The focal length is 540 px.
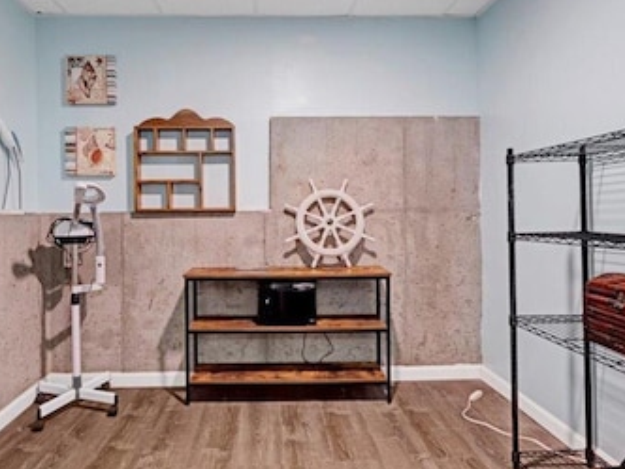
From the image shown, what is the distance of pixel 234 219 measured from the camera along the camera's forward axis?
348 centimetres

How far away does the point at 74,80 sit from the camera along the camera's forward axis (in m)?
3.34

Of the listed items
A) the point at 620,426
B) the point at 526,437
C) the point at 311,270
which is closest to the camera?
the point at 620,426

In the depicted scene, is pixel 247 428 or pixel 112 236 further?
pixel 112 236

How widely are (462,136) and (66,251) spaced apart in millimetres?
2666

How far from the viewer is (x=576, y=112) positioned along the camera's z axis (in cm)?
257

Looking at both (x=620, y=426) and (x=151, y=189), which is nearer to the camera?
(x=620, y=426)

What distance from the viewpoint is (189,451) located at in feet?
8.37

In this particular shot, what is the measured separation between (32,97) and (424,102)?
255cm

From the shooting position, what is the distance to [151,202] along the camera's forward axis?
135 inches

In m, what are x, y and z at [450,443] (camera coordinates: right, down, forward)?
(0.65, 1.01, 2.71)

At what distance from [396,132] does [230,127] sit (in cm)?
109

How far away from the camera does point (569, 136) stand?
2.63 meters

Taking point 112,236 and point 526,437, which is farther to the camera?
point 112,236

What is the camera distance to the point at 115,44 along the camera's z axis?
3.37 metres

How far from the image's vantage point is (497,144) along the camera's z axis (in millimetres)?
3395

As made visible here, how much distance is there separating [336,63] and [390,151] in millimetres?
684

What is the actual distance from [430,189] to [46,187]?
2.52 metres

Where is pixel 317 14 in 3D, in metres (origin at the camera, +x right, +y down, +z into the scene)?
(0.02, -1.42, 3.42)

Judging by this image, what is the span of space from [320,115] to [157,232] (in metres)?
1.32

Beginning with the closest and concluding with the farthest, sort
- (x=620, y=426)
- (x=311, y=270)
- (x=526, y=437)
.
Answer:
(x=620, y=426)
(x=526, y=437)
(x=311, y=270)

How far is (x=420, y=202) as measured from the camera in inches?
142

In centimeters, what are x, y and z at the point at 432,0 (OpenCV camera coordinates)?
(71, -141, 329)
